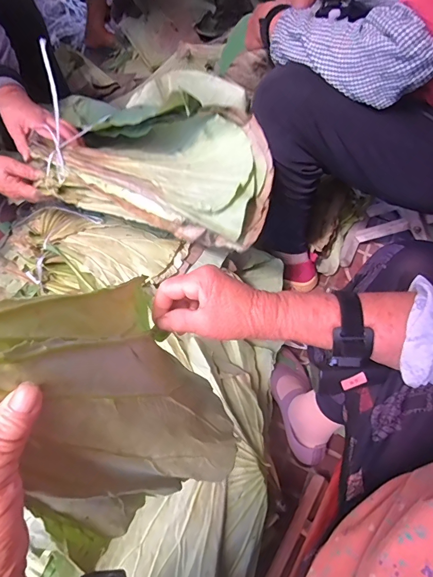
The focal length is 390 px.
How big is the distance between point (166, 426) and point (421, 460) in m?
0.302

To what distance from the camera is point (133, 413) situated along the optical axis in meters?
0.291

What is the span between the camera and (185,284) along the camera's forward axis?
0.356 metres

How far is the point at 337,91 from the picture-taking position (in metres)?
0.580

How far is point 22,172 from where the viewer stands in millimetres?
637

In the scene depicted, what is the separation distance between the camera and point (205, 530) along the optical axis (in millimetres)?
596

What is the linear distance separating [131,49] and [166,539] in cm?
155.4

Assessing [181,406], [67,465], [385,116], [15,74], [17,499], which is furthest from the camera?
[15,74]

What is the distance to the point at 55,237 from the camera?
722mm

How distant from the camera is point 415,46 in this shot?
47.7 centimetres

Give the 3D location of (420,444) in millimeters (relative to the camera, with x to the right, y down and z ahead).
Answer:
(226, 173, 429)

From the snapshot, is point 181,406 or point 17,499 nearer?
point 17,499

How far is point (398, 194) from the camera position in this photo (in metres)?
0.687

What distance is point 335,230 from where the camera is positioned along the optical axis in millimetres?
977

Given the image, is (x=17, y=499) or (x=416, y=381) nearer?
(x=17, y=499)

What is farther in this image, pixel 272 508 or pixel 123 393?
pixel 272 508

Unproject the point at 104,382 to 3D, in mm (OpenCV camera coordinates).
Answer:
(-78, 65, 270)

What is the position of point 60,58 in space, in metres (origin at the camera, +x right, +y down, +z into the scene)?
(-0.468, -0.688, 1.154)

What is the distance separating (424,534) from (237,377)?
0.509 m

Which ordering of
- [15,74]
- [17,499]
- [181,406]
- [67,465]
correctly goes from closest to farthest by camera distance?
1. [17,499]
2. [67,465]
3. [181,406]
4. [15,74]

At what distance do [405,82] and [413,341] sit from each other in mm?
390

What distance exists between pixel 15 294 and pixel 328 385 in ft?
2.227

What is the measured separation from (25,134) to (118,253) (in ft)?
0.798
